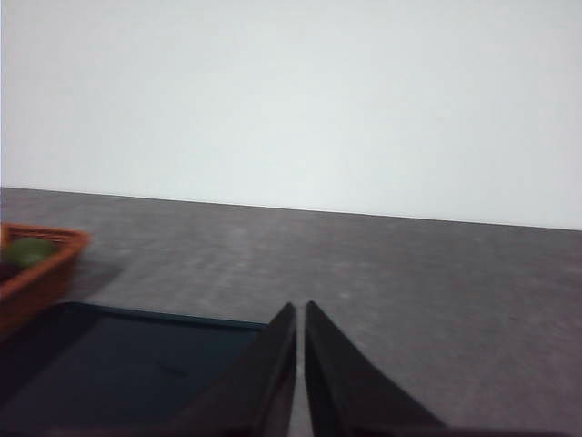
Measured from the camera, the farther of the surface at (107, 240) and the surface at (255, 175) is the surface at (255, 175).
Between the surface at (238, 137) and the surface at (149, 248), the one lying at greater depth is the surface at (238, 137).
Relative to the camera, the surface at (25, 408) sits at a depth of 13.1 in.
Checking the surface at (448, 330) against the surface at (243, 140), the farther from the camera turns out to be the surface at (243, 140).
